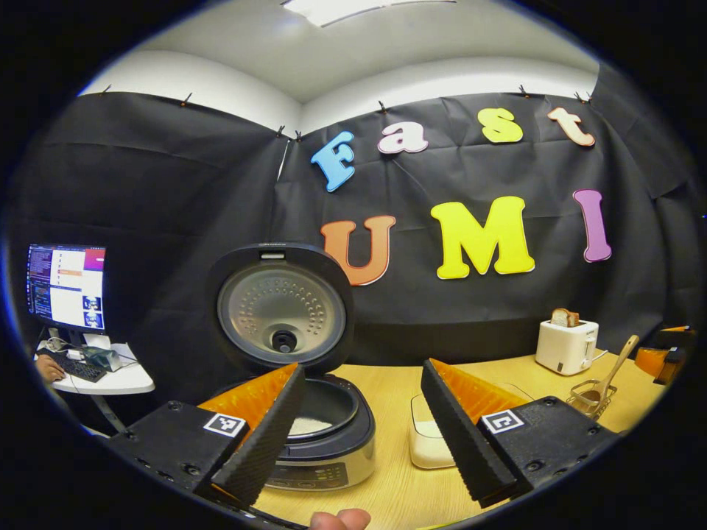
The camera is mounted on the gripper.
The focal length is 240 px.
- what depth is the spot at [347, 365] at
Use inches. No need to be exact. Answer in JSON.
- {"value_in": 30}
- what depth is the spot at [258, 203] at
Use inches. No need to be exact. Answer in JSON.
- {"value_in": 40}
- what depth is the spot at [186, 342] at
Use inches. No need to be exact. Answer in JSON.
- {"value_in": 28}
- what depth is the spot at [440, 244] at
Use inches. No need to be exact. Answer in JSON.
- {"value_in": 28}
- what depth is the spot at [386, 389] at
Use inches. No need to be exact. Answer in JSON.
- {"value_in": 21}
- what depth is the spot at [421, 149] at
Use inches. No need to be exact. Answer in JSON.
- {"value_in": 31}
